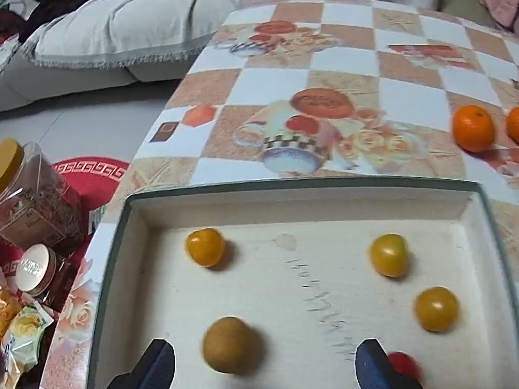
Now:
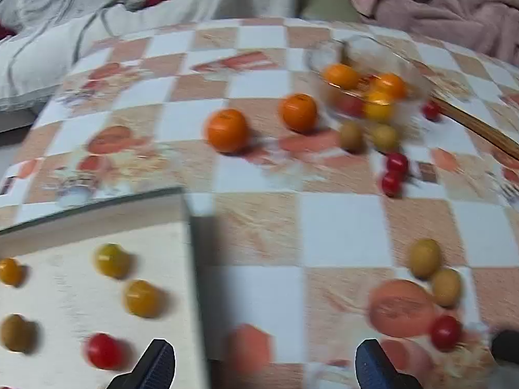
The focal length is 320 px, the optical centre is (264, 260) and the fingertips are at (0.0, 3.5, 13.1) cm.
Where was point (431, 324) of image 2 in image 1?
out of view
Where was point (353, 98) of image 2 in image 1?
out of view
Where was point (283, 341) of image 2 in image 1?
out of view
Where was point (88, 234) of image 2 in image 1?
[332, 215]
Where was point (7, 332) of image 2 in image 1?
[218, 340]
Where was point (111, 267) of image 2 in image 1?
[394, 264]
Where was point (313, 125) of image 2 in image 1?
out of view
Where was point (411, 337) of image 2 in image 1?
out of view
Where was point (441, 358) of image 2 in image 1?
out of view
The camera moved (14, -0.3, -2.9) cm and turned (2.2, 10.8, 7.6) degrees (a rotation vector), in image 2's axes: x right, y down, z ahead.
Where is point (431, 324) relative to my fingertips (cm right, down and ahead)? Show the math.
Same point in image 1: out of view, so can't triangulate
Depth by eye ≈ 19.1 cm
Right of the camera ≈ 11.2 cm
Down from the camera ≈ 4.3 cm
From the fingertips = (right, down, depth) - fingertips = (11.2, 4.3, 19.1) - (0.0, 3.5, 13.1) = (11.2, 0.8, 6.0) cm
Between the fingers? no
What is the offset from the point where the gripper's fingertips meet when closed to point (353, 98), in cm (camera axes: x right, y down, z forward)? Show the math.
Same point in image 1: out of view, so can't triangulate
Depth by eye ≈ 23.4 cm
Right of the camera ≈ 7.4 cm
Down from the camera ≈ -13.4 cm
From the fingertips = (right, down, depth) - fingertips = (7.4, -13.4, 23.4) - (0.0, 3.5, 13.1) = (7.4, -16.9, 10.3) cm
Between the fingers? no
